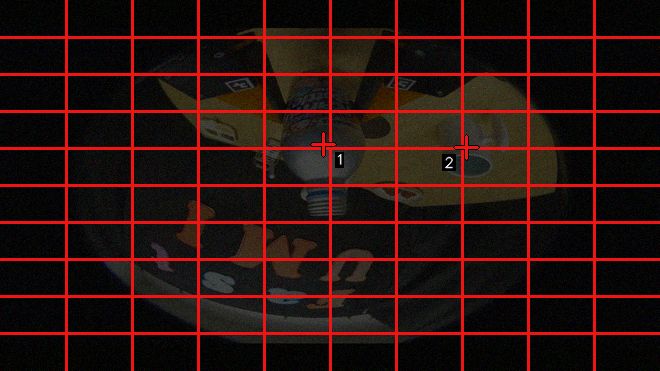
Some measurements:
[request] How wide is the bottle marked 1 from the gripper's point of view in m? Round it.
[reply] 0.06 meters
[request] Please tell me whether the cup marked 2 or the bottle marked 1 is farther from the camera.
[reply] The cup
